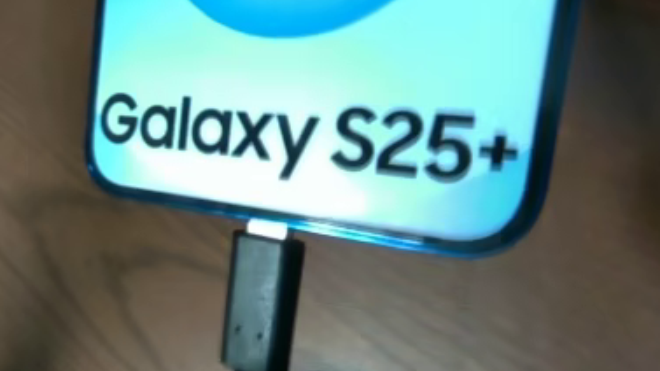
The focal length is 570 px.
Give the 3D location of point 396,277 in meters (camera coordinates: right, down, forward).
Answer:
(0.030, 0.043, 0.269)

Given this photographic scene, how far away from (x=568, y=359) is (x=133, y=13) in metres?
0.219

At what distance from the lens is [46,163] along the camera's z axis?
363mm

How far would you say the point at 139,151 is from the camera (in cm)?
8.7

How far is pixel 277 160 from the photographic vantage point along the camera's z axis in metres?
0.080

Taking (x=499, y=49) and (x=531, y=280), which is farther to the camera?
(x=531, y=280)

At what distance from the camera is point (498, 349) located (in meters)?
0.249

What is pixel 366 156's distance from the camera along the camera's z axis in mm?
77

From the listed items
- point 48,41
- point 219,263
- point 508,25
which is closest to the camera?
point 508,25

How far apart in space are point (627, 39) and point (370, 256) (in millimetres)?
139

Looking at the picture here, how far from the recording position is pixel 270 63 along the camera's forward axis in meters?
0.081

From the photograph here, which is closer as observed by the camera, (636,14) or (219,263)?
(636,14)

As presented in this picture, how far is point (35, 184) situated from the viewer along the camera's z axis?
1.195ft

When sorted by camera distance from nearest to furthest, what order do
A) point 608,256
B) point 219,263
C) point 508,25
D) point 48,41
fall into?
point 508,25
point 608,256
point 219,263
point 48,41

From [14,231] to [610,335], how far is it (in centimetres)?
35.0

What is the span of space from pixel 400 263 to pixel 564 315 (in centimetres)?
7.0

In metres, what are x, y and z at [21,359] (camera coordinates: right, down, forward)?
(-0.201, 0.114, 0.340)

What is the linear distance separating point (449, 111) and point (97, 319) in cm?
30.8

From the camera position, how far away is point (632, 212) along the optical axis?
9.56 inches

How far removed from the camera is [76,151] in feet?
1.169

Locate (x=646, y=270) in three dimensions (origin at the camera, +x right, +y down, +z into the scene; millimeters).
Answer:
(121, 33, 237)

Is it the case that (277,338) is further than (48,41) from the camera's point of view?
No
